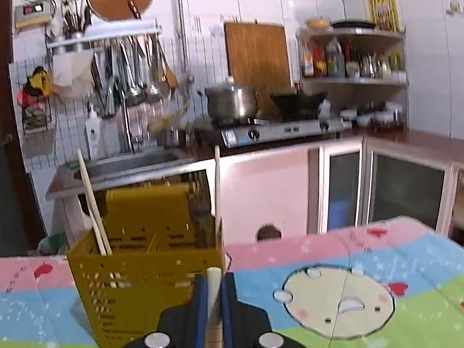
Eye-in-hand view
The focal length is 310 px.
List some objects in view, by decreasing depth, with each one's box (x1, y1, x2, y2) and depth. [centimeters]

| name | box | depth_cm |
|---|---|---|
| condiment bottle | [300, 41, 315, 77] | 182.7 |
| condiment bottle | [313, 44, 327, 77] | 181.0 |
| condiment bottle | [326, 38, 345, 76] | 174.9 |
| condiment bottle | [343, 41, 359, 77] | 172.7 |
| rectangular wooden cutting board | [224, 22, 291, 118] | 171.8 |
| black wok | [270, 92, 327, 121] | 150.9 |
| metal ladle | [139, 36, 167, 104] | 149.5 |
| metal ladle | [150, 36, 173, 101] | 149.4 |
| metal ladle | [119, 42, 145, 107] | 142.7 |
| silver cooking pot | [205, 77, 258, 124] | 135.2 |
| gas stove | [196, 117, 352, 149] | 131.1 |
| metal sink | [73, 150, 191, 181] | 129.3 |

